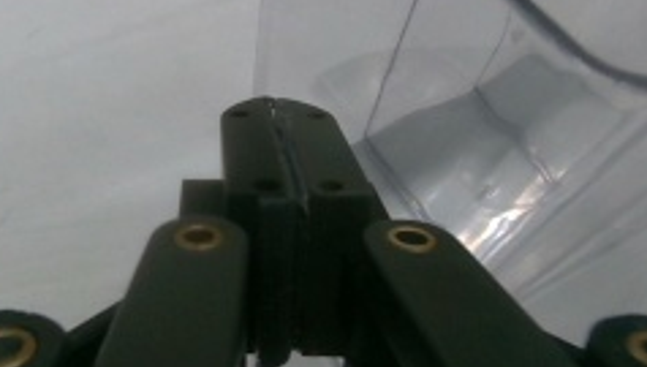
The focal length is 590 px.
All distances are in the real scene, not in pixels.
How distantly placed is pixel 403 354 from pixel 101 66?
140mm

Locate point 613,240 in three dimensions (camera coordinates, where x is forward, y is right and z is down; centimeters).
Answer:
(17.1, 7.6, 1.6)

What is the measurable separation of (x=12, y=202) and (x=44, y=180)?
0.010 m

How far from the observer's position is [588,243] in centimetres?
16.9

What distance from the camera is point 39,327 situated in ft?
0.205

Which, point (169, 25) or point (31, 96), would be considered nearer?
point (31, 96)

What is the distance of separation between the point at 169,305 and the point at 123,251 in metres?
0.083

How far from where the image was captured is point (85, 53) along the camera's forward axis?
17.5 cm

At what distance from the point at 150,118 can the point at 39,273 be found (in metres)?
0.055

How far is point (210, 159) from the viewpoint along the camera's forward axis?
0.162 meters

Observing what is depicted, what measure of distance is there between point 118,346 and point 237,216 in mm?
34

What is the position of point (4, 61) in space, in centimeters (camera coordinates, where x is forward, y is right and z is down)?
(16.8, -9.7, -3.8)

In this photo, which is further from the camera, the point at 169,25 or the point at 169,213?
the point at 169,25

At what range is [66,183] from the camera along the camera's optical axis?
14.9 cm

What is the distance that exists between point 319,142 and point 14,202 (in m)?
0.088

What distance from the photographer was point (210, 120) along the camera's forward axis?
6.65 inches

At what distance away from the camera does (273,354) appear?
91mm

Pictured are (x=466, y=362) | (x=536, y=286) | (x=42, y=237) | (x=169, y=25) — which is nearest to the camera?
(x=466, y=362)

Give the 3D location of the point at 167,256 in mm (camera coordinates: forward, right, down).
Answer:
(75, -20, 10)

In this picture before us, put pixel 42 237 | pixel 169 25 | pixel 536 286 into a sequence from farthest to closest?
pixel 169 25 > pixel 536 286 > pixel 42 237

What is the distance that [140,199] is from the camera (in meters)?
0.151

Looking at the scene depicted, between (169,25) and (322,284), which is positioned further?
(169,25)

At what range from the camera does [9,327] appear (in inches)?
2.44
